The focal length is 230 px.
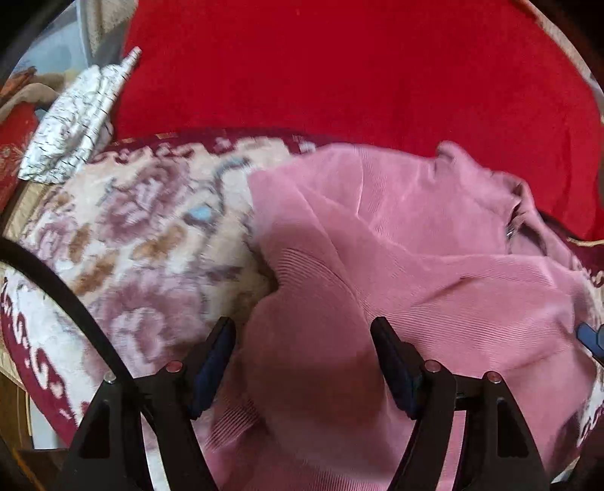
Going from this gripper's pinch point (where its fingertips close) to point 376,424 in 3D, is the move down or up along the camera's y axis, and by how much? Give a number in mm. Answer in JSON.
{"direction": "down", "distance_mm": 36}

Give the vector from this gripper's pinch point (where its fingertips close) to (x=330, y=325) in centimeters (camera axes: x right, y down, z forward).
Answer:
(1.4, -0.5, -2.9)

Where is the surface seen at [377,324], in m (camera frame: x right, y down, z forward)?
(0.035, 0.029, 0.097)

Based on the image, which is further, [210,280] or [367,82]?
[367,82]

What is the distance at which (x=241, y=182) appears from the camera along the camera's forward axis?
0.200 m

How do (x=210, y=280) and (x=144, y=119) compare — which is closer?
(x=210, y=280)

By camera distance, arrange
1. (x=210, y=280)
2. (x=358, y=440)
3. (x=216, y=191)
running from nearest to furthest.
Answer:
(x=358, y=440)
(x=210, y=280)
(x=216, y=191)

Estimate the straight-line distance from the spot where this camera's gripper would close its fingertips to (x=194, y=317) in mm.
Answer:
68

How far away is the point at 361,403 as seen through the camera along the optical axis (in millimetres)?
82

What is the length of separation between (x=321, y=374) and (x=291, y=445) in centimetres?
3.9

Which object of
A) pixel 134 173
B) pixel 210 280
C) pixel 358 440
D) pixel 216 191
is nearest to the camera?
pixel 358 440

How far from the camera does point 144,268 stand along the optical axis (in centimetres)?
15.9

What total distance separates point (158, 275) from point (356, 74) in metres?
0.304

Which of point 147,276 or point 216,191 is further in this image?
point 216,191

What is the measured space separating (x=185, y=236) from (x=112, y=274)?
8.4 cm

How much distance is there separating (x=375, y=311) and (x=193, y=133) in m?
0.326

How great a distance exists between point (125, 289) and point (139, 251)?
38mm

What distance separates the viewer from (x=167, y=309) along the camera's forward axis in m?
0.138

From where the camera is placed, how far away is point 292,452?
79 mm

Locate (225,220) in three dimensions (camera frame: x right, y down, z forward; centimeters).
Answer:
(-6.0, -3.1, 17.4)

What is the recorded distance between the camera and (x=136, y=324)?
0.439ft

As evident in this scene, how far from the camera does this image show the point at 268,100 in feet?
0.774

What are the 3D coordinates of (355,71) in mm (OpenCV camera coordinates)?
(67, -231, 209)

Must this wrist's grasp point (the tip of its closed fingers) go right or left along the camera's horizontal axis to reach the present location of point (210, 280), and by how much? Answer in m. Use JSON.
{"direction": "left", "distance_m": 0.061}

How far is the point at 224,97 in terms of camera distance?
0.239 metres

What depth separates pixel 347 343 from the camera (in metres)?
0.097

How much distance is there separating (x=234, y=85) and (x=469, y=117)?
1.026 ft
